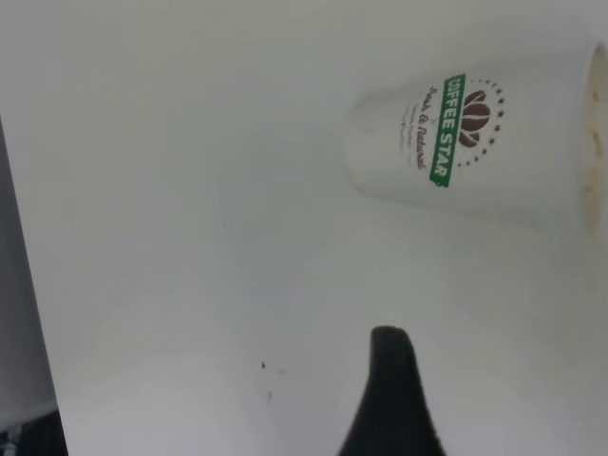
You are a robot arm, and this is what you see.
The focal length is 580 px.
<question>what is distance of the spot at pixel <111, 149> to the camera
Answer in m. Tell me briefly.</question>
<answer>Depth: 0.480 metres.</answer>
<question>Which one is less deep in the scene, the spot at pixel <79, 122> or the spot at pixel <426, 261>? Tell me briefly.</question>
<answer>Closer: the spot at pixel <426, 261></answer>
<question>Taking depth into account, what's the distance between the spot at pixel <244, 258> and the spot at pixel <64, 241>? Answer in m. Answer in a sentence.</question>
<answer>My estimate is 0.181 metres.</answer>
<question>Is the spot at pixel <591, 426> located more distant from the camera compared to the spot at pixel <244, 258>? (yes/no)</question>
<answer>no</answer>
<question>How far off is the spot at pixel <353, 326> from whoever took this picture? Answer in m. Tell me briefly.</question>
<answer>0.392 metres, roughly.</answer>
